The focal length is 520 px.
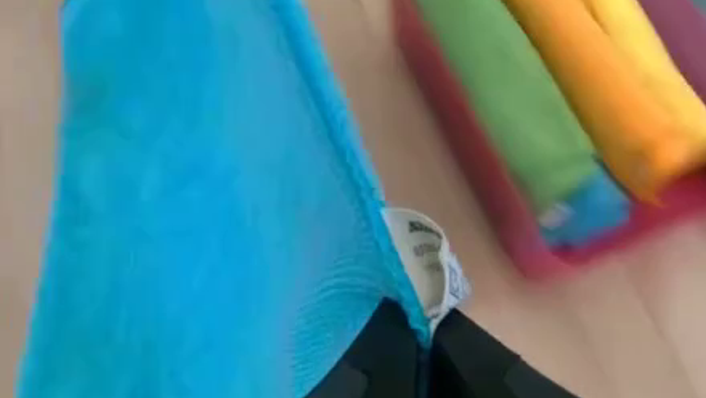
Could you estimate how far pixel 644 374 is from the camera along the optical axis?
322 mm

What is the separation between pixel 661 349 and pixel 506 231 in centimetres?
12.7

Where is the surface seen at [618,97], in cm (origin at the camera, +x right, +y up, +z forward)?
(17.1, 6.6, 33.1)

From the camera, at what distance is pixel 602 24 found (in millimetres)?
367

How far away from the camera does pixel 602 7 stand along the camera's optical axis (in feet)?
1.224

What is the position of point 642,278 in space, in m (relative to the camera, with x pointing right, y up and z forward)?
(0.200, -0.055, 0.347)

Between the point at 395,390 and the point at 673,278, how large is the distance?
1.176 feet

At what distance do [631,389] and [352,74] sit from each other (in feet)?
0.968

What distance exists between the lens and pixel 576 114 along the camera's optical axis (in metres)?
0.343

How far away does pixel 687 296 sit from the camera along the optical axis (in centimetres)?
34.3

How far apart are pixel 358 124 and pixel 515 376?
1.094 feet

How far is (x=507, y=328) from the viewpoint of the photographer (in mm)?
333

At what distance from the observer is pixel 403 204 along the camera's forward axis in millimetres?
365

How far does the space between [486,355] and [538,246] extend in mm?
265

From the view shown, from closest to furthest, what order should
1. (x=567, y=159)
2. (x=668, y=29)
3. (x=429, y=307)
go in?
(x=429, y=307)
(x=567, y=159)
(x=668, y=29)

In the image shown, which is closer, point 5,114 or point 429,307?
point 429,307

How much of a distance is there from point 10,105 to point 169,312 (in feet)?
0.729

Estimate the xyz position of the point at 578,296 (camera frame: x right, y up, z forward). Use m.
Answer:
(0.153, -0.066, 0.342)

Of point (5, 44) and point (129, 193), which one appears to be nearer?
point (129, 193)

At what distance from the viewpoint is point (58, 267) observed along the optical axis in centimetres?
34.2

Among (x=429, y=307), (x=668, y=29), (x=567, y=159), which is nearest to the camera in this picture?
(x=429, y=307)

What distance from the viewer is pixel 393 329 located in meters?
0.083

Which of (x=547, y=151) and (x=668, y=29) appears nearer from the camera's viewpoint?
(x=547, y=151)
